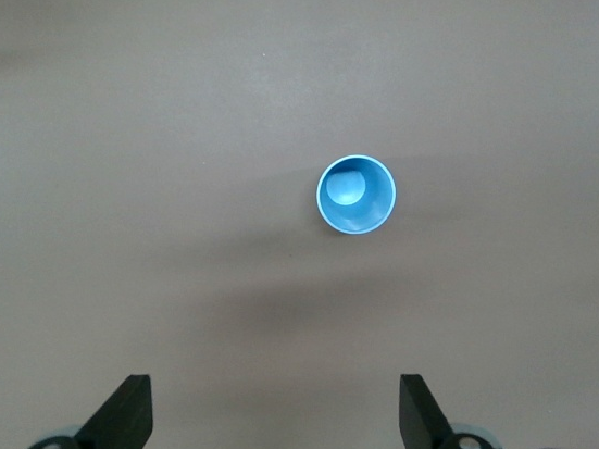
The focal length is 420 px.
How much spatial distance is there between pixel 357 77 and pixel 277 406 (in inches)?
17.53

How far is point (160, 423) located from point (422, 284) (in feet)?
1.34

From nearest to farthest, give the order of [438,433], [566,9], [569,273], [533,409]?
[438,433], [566,9], [569,273], [533,409]

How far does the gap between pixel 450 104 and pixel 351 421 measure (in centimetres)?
44.1

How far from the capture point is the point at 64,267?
545mm

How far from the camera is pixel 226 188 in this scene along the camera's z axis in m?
0.53

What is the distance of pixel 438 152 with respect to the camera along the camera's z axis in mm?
517

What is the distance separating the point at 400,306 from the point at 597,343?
0.906 feet

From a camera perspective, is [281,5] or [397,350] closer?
[281,5]

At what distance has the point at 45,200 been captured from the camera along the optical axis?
0.53 metres

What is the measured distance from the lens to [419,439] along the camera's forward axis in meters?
0.12

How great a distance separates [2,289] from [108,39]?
0.35 m

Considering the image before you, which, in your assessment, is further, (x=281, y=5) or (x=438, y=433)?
(x=281, y=5)

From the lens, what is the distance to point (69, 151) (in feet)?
1.70

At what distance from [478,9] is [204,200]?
39.8 cm

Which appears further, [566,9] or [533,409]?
[533,409]

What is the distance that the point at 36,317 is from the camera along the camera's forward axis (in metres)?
0.56

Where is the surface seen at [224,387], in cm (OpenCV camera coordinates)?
(-10.3, 22.4, 57.7)

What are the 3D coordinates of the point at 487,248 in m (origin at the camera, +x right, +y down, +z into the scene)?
(0.242, 0.031, 0.539)

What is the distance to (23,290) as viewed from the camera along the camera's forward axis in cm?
55.2

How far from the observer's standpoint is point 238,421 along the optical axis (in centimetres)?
58.6

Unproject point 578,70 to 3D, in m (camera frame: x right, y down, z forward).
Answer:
(0.335, -0.185, 0.498)

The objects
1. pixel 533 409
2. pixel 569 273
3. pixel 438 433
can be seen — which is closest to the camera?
pixel 438 433
